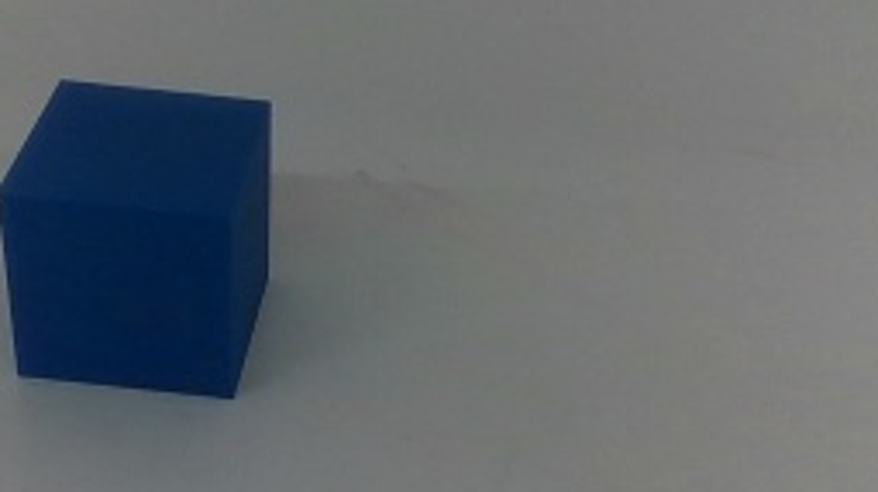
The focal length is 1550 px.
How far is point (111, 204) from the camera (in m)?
0.337
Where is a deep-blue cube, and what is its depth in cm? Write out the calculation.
Position in the image: (132, 194)
Edge pixels: (118, 383), (146, 92)
Apparent size = √((146 − 118)² + (383 − 92)²) = 292 px
Physical size ≈ 7.0 cm
Distance from the camera = focal length × physical size / apparent size = 1550 × 7.0 / 292 = 37.2 cm
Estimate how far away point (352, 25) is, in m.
0.527
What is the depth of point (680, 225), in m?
0.441
